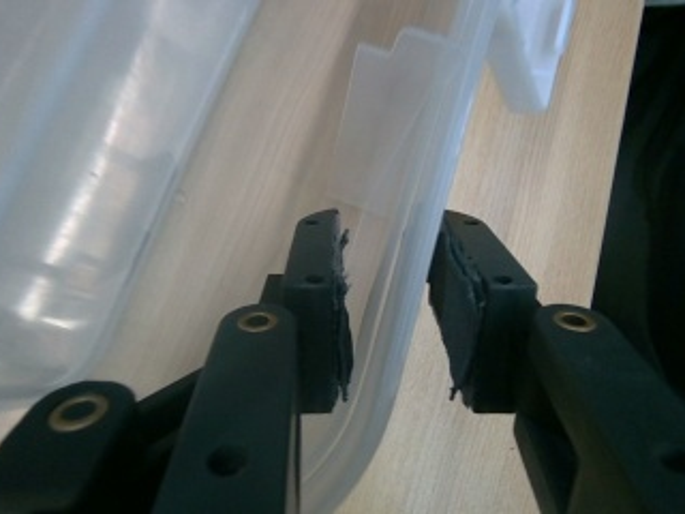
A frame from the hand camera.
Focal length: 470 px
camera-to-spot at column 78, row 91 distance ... 18 centimeters
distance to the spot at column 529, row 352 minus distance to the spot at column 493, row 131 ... -13 centimeters
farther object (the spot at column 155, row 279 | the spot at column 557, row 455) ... the spot at column 155, row 279
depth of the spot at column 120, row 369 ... 16 centimeters
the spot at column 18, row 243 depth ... 17 centimeters
